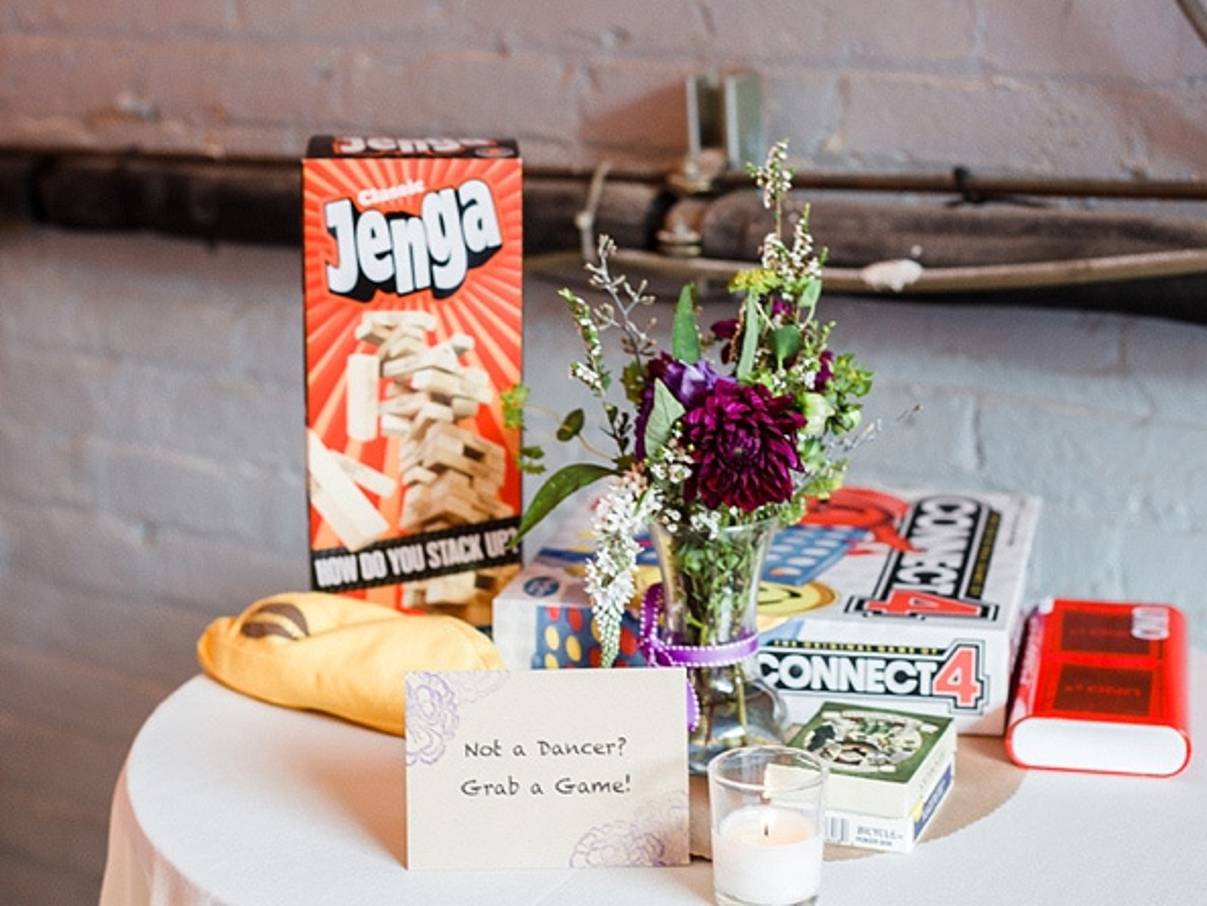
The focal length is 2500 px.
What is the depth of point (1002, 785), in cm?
119.6
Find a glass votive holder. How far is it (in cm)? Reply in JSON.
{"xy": [767, 829], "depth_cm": 108.0}
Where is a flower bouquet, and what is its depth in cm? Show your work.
Location: (706, 460)
Endpoints: (693, 764), (779, 143)
Size in pixels = √((779 - 693)² + (764 - 143)²) = 627 px
Real size ≈ 29.2 cm
Depth = focal length × real size / size in pixels = 2500 × 29.2 / 627 = 116.4 cm
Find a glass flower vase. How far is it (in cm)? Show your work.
Location: (718, 634)
Endpoints: (706, 533), (734, 746)
Size in pixels = √((734 - 706)² + (746 - 533)²) = 215 px
Real size ≈ 10.2 cm
Depth = focal length × real size / size in pixels = 2500 × 10.2 / 215 = 118.6 cm
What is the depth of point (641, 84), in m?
1.68
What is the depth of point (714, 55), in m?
1.65
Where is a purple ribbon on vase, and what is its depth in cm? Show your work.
Location: (687, 653)
Endpoints: (643, 622), (728, 665)
Size in pixels = √((728 - 643)² + (665 - 622)²) = 95 px
Real size ≈ 4.5 cm
Depth = focal length × real size / size in pixels = 2500 × 4.5 / 95 = 118.4 cm
